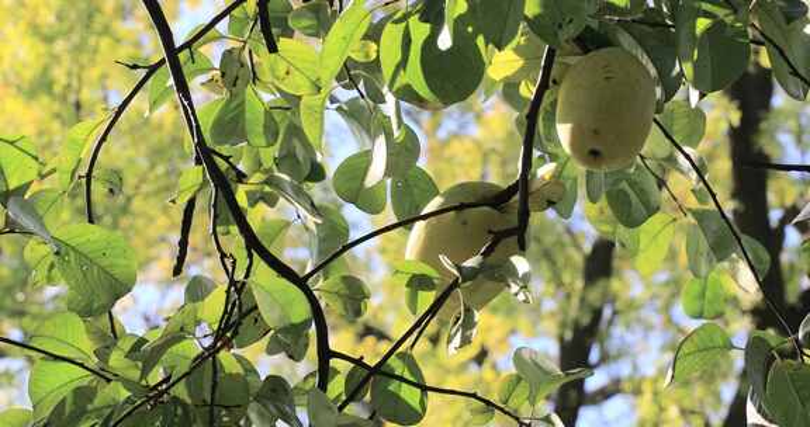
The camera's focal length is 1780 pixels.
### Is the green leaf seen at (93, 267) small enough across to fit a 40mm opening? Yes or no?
No

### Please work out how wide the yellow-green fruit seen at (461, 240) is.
71mm

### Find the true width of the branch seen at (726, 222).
4mm

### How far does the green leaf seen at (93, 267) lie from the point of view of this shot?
1095mm

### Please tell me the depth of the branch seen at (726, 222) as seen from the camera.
1261mm

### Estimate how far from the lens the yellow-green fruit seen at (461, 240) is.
1181mm

